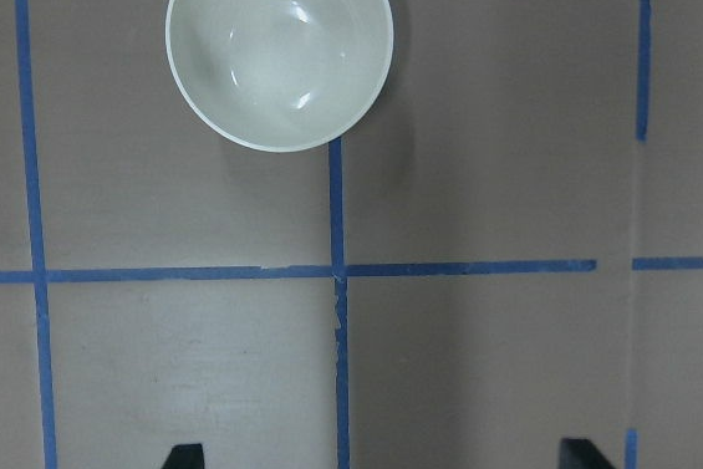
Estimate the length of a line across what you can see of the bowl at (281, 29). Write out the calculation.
Actual size ≈ 15.0 cm
Edges: (167, 48), (392, 48)
Size in pixels = 392 - 167 = 225 px
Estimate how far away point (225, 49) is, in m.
0.439
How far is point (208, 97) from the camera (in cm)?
41.4
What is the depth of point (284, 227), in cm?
46.2
